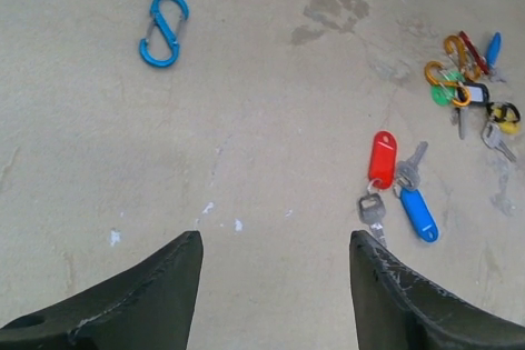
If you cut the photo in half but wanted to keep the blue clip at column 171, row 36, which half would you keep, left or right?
left
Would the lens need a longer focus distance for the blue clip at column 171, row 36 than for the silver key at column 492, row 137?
no
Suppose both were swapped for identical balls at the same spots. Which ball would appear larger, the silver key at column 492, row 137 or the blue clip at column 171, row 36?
the blue clip
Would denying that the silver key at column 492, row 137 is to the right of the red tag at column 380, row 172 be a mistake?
yes
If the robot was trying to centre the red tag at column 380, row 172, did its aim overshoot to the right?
no
